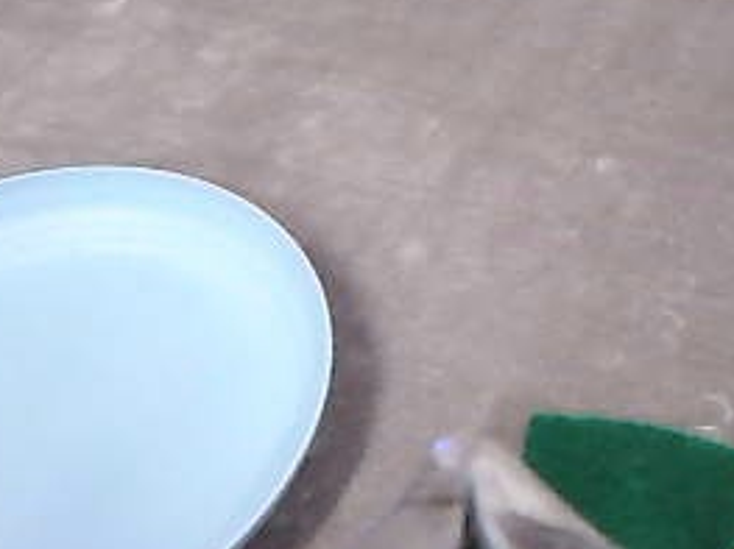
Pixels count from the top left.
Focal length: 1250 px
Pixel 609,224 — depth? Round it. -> It's roughly 46 cm from the lens.
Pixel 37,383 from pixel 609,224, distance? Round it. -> 21 cm
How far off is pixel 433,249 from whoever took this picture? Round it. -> About 47 cm from the camera.
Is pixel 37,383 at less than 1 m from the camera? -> yep
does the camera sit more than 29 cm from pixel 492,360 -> yep
